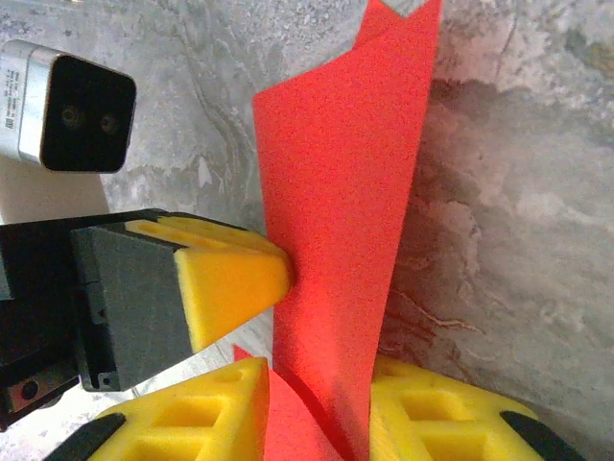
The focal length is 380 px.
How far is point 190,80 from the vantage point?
21.7 centimetres

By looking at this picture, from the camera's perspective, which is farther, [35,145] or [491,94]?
[35,145]

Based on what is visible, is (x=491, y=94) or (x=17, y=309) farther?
(x=17, y=309)

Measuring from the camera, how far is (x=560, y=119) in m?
0.066

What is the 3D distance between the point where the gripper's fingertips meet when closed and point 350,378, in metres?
0.023

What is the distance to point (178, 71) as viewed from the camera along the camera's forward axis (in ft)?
0.761

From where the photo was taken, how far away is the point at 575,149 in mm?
65

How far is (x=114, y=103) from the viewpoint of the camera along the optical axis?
158 mm

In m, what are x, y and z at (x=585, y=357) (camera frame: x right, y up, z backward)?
(0.051, -0.023, -0.068)

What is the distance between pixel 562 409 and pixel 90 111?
0.177 meters

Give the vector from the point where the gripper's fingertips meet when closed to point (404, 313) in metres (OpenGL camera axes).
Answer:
(0.026, 0.012, -0.011)

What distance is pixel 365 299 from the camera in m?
0.106

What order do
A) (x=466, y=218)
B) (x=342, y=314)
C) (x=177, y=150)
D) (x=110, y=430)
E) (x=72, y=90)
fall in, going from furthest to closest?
(x=177, y=150)
(x=72, y=90)
(x=342, y=314)
(x=466, y=218)
(x=110, y=430)

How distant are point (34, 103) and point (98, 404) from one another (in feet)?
2.292

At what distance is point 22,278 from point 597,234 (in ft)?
0.501

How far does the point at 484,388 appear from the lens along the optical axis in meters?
0.086

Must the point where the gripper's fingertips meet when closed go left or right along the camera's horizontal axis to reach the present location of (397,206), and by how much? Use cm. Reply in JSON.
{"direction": "right", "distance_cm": 2.1}

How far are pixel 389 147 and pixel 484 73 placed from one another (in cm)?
2.6

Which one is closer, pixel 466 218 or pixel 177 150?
pixel 466 218

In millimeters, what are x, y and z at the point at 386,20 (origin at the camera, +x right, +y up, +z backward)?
(20, 53, -93)

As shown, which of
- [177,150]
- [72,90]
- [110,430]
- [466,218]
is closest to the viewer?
[110,430]

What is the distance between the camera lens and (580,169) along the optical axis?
0.212 ft

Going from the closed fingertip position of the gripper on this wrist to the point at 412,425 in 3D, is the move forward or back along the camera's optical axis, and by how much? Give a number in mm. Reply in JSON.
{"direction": "back", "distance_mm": 33}

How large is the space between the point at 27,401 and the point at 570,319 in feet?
0.527

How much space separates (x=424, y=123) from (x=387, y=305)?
0.052 meters

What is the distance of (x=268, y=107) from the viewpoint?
0.144m

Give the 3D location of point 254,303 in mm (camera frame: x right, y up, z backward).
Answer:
(-18, -25, -129)
